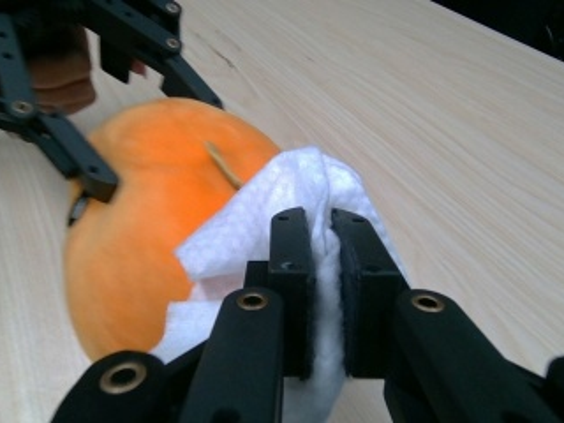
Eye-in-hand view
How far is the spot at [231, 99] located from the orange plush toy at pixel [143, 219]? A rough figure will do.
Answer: 10 inches
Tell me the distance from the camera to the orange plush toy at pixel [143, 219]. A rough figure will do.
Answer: 5 inches
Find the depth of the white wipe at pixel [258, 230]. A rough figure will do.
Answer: 4 inches
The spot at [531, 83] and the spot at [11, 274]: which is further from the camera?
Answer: The spot at [531, 83]
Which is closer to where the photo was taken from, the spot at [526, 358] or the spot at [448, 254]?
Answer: The spot at [526, 358]
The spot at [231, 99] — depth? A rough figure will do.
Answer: 14 inches
